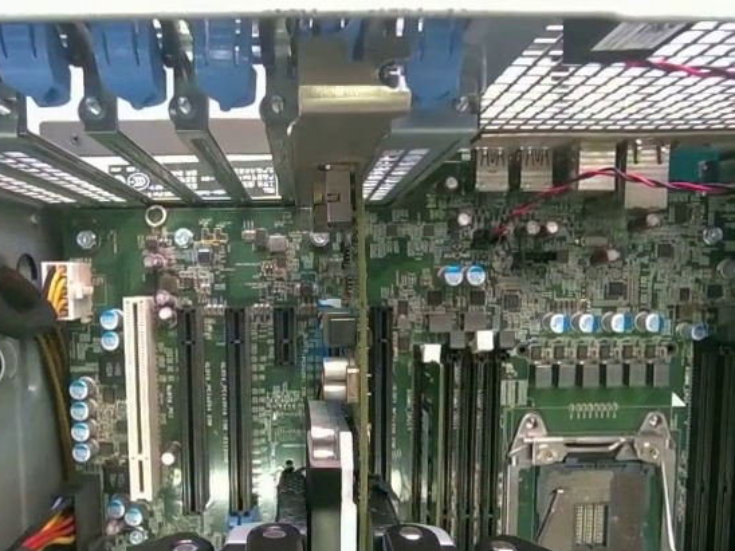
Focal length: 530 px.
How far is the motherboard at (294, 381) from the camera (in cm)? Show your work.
Actual size: about 27.3 cm
Edge pixels: (73, 374), (689, 395)
Size in pixels = sqrt((689 - 73)^2 + (395 - 374)^2) = 616 px
Depth = focal length * actual size / size in pixels = 530 * 27.3 / 616 = 23.5 cm
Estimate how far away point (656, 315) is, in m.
0.22
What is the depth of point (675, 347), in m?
0.23
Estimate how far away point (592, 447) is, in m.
0.23
